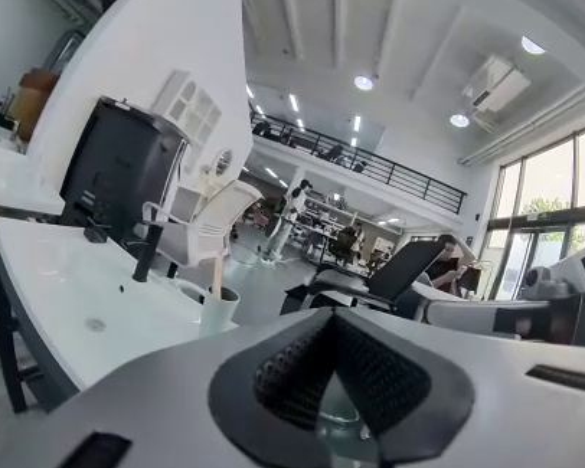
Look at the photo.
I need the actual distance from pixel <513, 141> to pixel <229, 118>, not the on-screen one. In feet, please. 21.6 ft
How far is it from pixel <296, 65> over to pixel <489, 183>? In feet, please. 23.1 ft
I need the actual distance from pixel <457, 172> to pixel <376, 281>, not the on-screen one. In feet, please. 21.5 ft
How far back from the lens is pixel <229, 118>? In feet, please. 11.7 ft
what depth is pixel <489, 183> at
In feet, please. 14.1 ft
